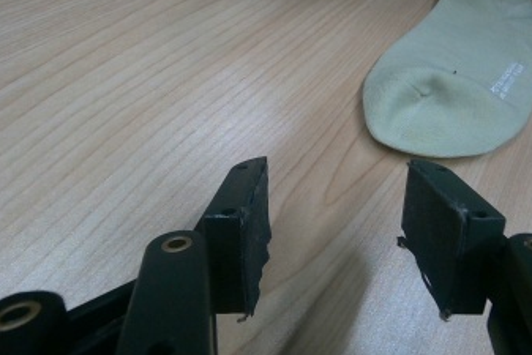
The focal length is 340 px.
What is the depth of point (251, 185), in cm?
8.2
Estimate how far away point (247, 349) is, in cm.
9.6
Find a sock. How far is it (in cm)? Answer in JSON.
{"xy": [453, 81], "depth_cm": 15.6}
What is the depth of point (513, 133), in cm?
16.1
